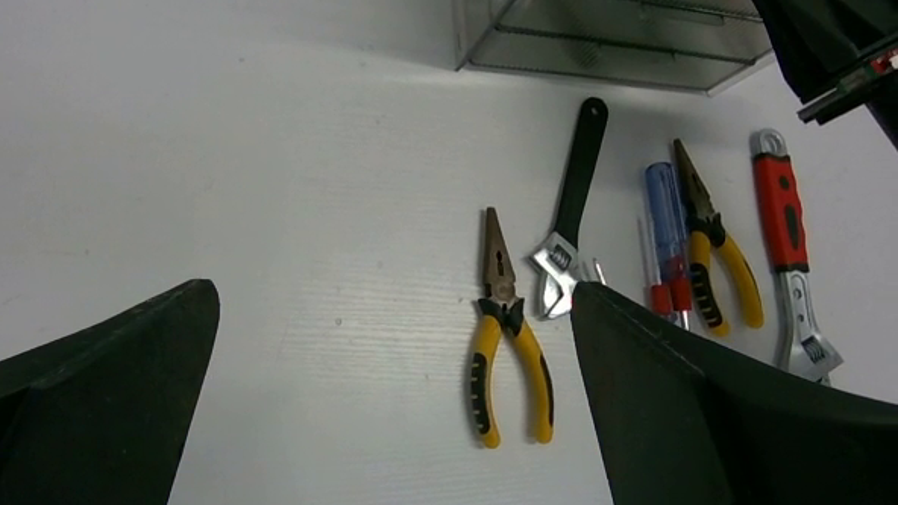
<question>Left of the end effector or right of it, where's the pliers at pixel (501, 308)?
(1) left
(2) right</question>
<answer>2</answer>
<question>lateral delta fingertips to the screwdriver at pixel (666, 211)
(1) 20.2 centimeters right
(2) 20.2 centimeters left</question>
<answer>1</answer>
<question>How far must the end effector move forward until its tips are level with the screwdriver at pixel (666, 211)?
(1) 72.8 centimeters
(2) 22.1 centimeters
(3) 40.1 centimeters</question>
<answer>2</answer>
<question>How far in the gripper's pointing direction does the pliers at pixel (501, 308) lie beyond the fingertips?
(1) 8.4 centimeters
(2) 5.5 centimeters
(3) 19.4 centimeters
(4) 12.7 centimeters</question>
<answer>4</answer>
